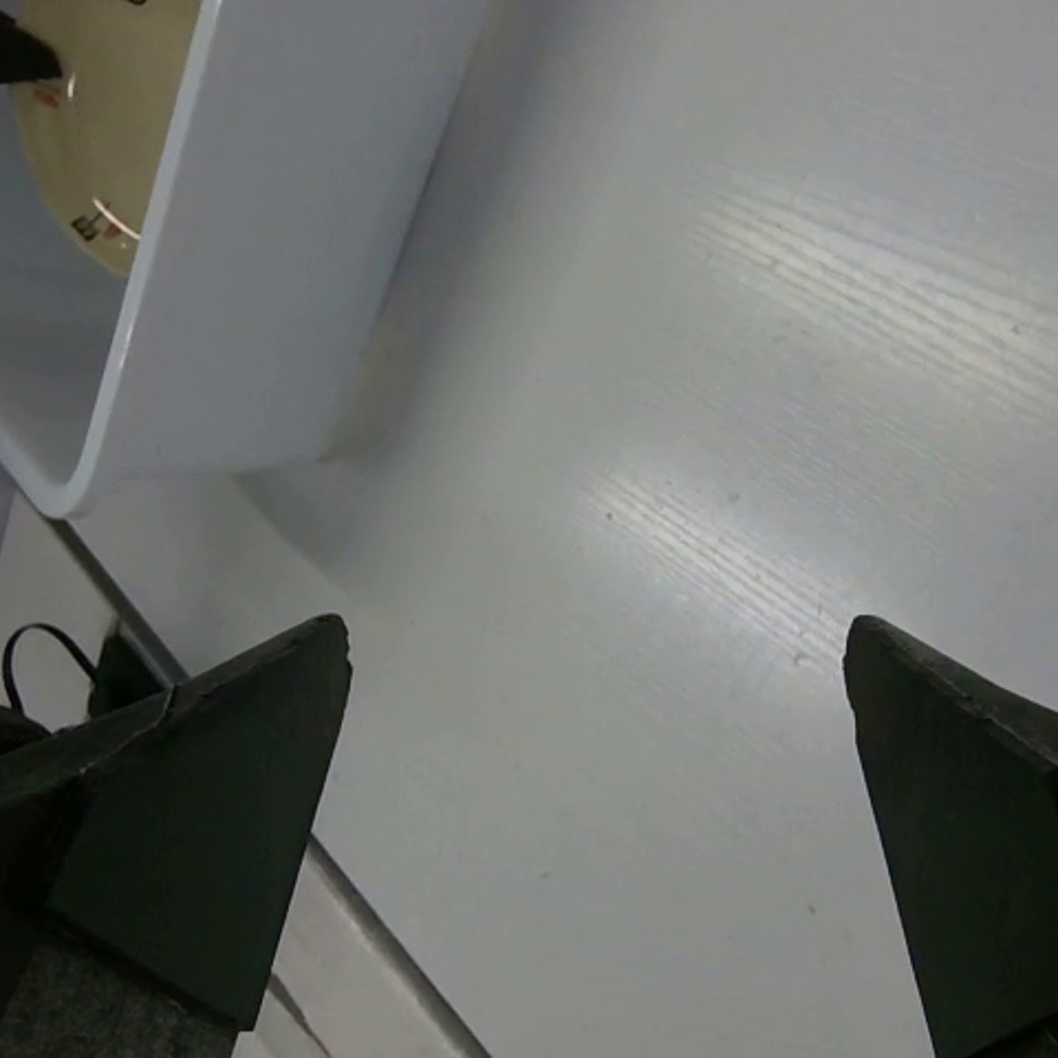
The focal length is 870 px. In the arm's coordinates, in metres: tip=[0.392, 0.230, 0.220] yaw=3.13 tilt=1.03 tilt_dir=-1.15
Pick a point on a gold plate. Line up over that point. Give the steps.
Gold plate: at (93, 122)
Spot straight below the gripper: (931, 582)
Gap right in the picture ~ -0.377 m
Gap up in the picture ~ 0.226 m
Picture right, in the arm's axes = (cos(yaw), sin(yaw)) = (cos(3.13), sin(3.13)) = (-1.000, 0.012)
Picture up, in the arm's axes = (-sin(yaw), cos(yaw)) = (-0.012, -1.000)
Move = gap right * picture right + gap up * picture up = -0.377 * (-1.000, 0.012) + 0.226 * (-0.012, -1.000) = (0.374, -0.231) m
New position = tip + move = (0.392, 0.230) + (0.374, -0.231) = (0.766, -0.001) m
Length of the move = sqrt(0.374**2 + (-0.231)**2) = 0.440 m
Already lined up (within 0.02 m)? 0.440 >= 0.02, so no
